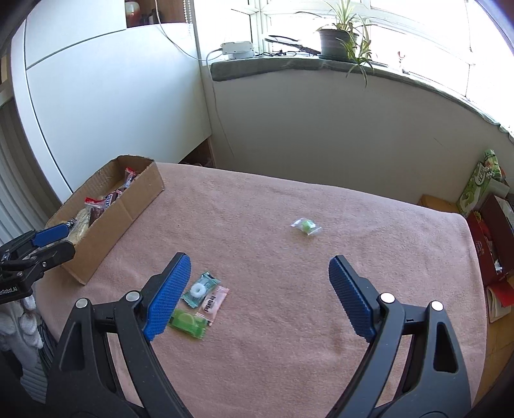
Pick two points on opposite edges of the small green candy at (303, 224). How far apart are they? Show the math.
Real size ≈ 3.3 cm
Edge pixels: (296, 220), (317, 232)
Size in pixels = √((317 − 296)² + (232 − 220)²) = 24 px
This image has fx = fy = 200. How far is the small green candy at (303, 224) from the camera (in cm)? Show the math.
Depth = focal length × real size / size in pixels = 200 × 3.3 / 24 = 27.5 cm
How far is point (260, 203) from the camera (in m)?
0.306
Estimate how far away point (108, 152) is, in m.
0.403
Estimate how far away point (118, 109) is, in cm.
39.1
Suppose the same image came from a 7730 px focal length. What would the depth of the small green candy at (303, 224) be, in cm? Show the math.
Depth = focal length × real size / size in pixels = 7730 × 3.3 / 24 = 1062.9 cm
